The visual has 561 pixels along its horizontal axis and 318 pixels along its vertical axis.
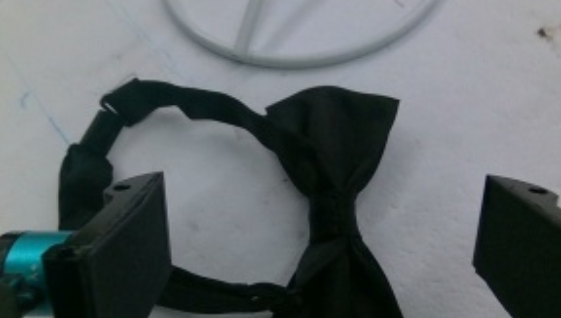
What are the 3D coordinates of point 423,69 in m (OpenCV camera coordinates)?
(0.057, -0.035, 0.169)

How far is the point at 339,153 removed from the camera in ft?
0.464

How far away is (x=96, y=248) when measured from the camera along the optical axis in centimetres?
6.7

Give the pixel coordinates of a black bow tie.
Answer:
(336, 244)

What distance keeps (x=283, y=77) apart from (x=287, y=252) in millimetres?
73

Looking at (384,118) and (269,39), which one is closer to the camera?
(384,118)

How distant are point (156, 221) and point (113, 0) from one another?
6.21 inches

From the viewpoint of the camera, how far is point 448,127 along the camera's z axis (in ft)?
0.513

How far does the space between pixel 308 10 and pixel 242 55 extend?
0.124ft

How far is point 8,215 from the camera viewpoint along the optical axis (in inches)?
6.48

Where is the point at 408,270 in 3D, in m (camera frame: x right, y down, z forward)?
(0.042, 0.036, 0.136)

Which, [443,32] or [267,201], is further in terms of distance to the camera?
[443,32]

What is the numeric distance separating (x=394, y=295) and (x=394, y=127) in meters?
0.063

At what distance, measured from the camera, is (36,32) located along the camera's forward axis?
0.207 m

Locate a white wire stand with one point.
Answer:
(306, 2)

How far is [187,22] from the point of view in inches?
7.52

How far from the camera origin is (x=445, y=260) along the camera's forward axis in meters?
0.136

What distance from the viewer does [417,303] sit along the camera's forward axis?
0.131 metres
